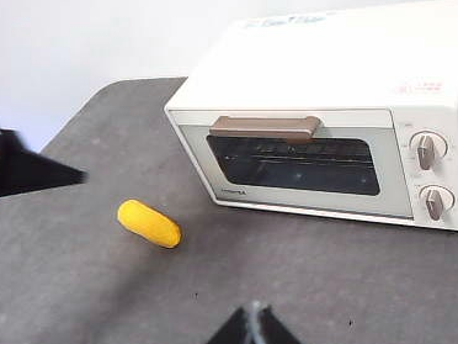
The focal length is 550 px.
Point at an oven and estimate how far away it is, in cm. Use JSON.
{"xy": [346, 56], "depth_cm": 64.2}
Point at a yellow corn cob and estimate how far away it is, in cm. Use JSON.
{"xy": [150, 223], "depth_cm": 80.3}
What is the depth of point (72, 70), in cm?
131.1
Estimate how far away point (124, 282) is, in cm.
79.0
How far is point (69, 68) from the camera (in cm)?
130.7
